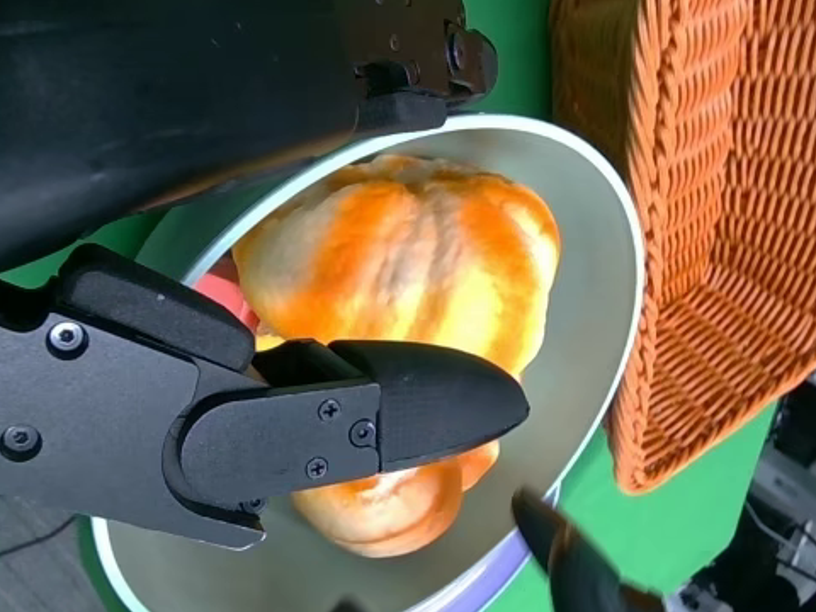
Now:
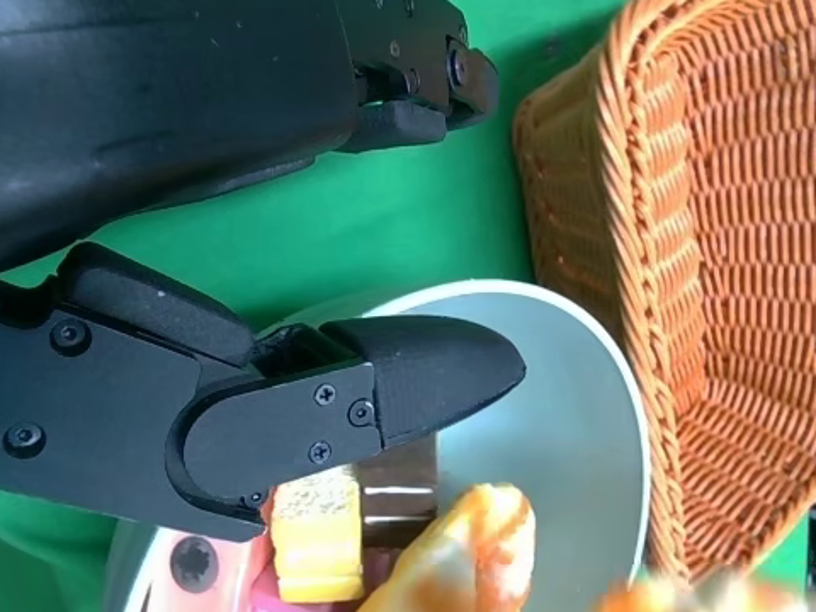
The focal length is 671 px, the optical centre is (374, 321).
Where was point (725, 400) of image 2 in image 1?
[722, 287]
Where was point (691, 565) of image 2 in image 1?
[647, 444]
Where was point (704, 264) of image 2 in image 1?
[734, 152]
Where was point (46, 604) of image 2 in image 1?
hidden
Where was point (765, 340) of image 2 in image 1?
[777, 237]
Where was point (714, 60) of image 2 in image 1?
out of view
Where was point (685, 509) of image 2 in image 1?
[658, 389]
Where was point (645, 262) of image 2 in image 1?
[656, 185]
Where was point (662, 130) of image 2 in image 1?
[720, 4]
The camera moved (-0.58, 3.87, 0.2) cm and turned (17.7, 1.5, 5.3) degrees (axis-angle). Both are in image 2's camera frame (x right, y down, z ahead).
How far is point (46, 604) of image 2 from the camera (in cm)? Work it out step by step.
Same point in image 1: hidden, so can't triangulate
Depth by eye ≈ 23.5 cm
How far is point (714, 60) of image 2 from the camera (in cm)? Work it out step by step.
Same point in image 1: out of view, so can't triangulate
Depth by eye ≈ 34.0 cm
